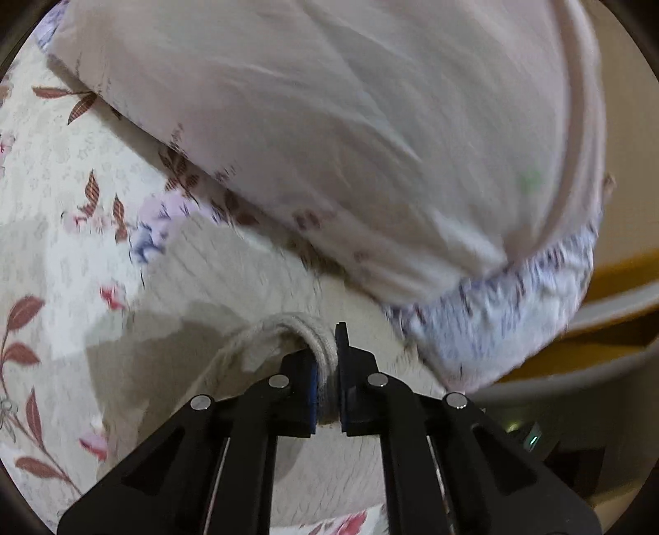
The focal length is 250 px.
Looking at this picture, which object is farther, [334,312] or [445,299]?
[445,299]

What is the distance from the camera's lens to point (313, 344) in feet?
0.315

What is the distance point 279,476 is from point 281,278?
0.157 m

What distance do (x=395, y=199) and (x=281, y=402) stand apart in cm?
11.2

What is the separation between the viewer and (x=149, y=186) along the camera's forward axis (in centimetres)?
12.0

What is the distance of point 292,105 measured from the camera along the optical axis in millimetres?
89

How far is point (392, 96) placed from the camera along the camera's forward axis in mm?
85

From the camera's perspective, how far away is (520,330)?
1.065 feet

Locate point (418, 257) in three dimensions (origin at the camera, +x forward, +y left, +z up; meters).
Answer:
(0.189, -0.070, 0.009)

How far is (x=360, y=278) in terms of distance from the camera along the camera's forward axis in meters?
0.240

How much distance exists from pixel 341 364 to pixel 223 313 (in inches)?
3.74

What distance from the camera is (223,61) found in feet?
0.232

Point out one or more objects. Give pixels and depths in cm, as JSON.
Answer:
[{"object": "beige knitted garment", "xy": [231, 280], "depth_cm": 16.0}, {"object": "pale pink pillow", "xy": [370, 144], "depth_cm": 10.4}, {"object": "blue-flowered pillow", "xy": [514, 309], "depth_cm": 29.5}]

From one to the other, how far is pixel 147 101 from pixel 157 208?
65mm

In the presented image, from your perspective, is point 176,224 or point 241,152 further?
point 176,224

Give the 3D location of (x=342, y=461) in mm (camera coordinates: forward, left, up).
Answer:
(196, -13, -188)

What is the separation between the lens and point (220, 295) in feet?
0.499
